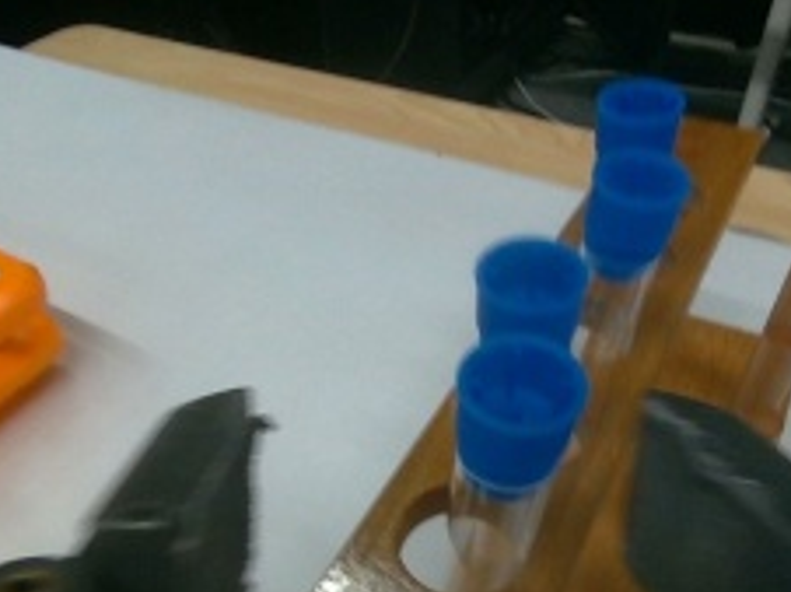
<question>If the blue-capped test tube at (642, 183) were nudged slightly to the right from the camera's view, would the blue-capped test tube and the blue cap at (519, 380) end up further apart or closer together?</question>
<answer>further apart</answer>
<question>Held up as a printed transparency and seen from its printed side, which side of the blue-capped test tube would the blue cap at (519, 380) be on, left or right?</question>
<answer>left</answer>
